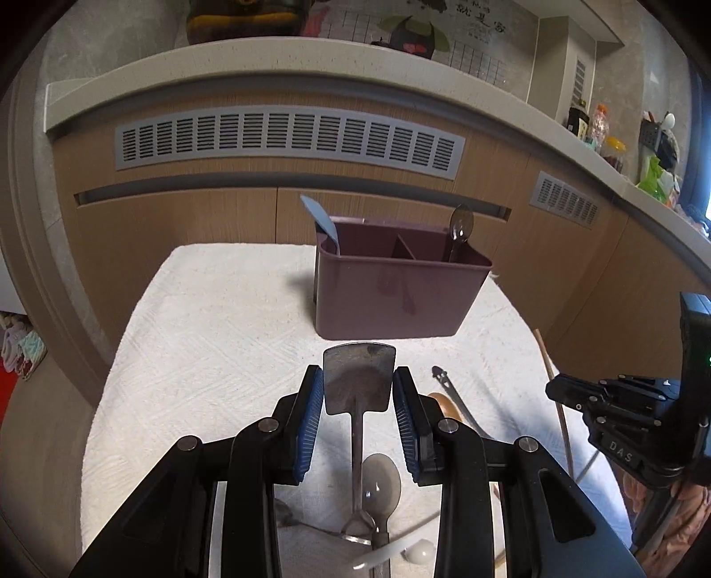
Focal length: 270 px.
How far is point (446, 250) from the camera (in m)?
0.328
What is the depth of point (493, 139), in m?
0.371
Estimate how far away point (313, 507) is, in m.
0.155
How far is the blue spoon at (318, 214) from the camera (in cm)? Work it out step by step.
Actual size: about 5.9 cm
Edge pixels: (302, 194), (339, 240)
Size in pixels = sqrt((339 - 302)^2 + (240 - 194)^2) = 59 px
Depth = focal length * actual size / size in pixels = 270 * 5.9 / 59 = 27.0 cm
